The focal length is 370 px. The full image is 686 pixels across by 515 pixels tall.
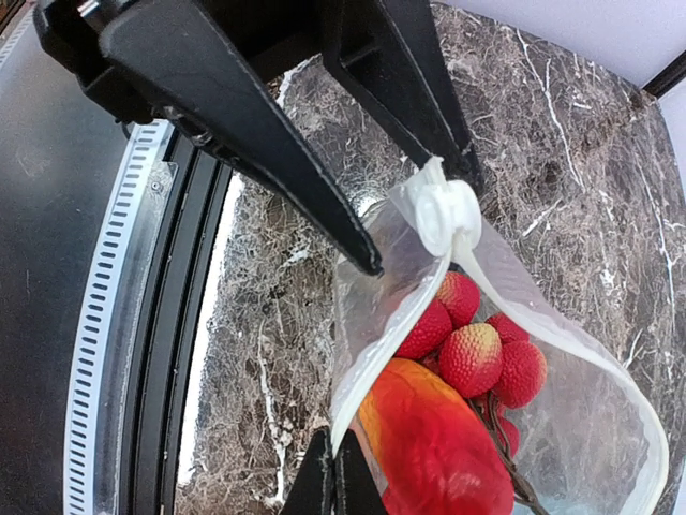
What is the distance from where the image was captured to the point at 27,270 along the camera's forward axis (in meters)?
0.307

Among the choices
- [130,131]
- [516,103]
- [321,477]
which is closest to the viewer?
[321,477]

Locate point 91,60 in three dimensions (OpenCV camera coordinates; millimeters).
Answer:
(-61, -50, 70)

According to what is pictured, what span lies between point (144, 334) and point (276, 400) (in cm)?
13.9

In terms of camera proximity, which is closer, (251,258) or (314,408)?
(314,408)

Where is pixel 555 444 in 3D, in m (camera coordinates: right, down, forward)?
(0.247, 0.206, 0.320)

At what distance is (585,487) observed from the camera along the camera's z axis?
30.8 centimetres

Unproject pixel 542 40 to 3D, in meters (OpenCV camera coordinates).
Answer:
(0.347, -0.361, 0.466)

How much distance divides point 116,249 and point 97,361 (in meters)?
0.113

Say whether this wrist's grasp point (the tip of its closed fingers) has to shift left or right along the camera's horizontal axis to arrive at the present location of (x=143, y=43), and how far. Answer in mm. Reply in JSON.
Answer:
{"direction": "left", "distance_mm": 36}

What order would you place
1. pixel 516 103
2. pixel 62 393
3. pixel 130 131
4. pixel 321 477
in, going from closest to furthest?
pixel 321 477 < pixel 62 393 < pixel 130 131 < pixel 516 103

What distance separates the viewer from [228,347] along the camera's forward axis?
31.7 cm

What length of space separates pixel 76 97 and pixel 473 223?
0.500m

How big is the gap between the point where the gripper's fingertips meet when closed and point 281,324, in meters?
0.238

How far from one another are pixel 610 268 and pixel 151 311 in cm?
52.9

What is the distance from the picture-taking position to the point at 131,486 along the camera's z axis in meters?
0.273

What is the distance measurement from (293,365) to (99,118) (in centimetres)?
36.0

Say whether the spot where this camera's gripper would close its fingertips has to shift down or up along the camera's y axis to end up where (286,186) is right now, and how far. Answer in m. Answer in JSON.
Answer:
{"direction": "up", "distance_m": 0.067}

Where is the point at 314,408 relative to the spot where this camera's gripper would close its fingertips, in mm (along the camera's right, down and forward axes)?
(-17, 82, 217)

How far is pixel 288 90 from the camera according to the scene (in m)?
0.386

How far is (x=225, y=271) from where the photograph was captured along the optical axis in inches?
13.11

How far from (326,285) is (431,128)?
26.3 cm

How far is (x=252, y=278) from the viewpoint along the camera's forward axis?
33.4 centimetres

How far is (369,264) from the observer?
3.68 inches

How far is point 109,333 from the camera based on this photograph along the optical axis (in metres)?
0.305

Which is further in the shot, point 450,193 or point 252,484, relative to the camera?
point 252,484
